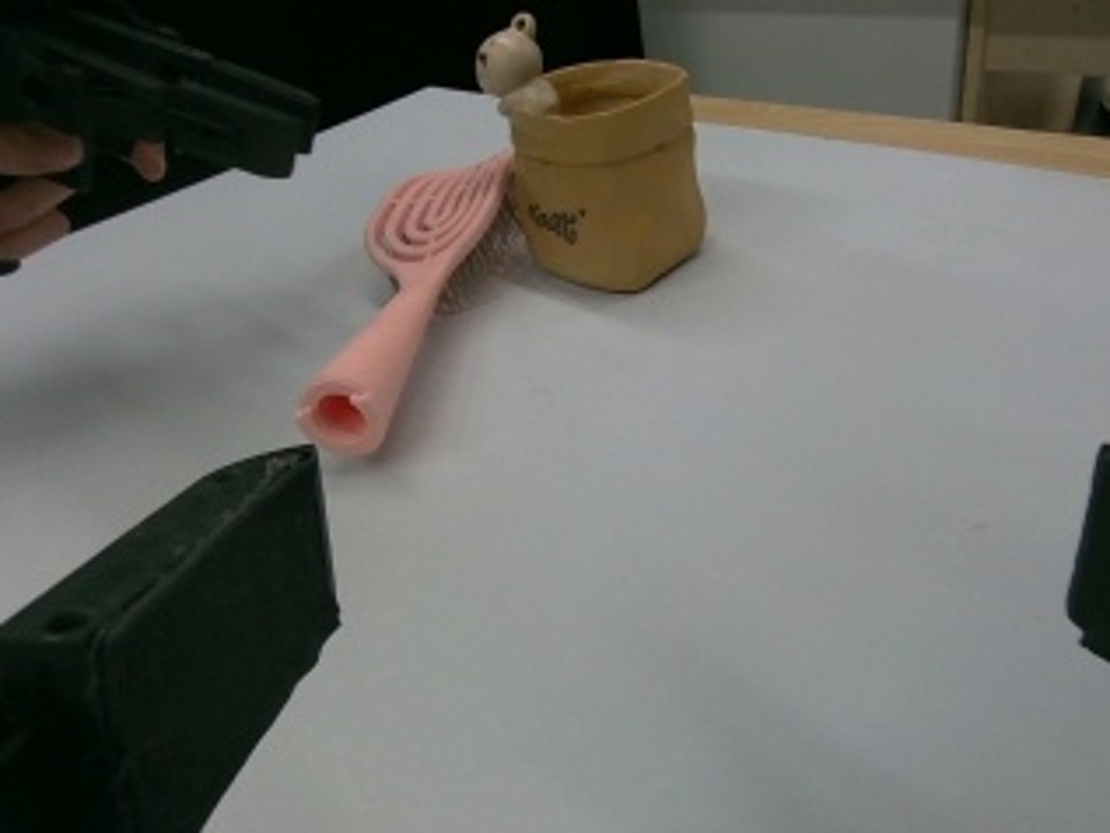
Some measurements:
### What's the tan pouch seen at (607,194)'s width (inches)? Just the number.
2.9

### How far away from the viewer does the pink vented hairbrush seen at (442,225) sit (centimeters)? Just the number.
34.0

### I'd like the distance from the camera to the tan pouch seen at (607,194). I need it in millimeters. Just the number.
299

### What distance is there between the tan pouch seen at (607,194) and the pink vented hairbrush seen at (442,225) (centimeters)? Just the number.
8.5

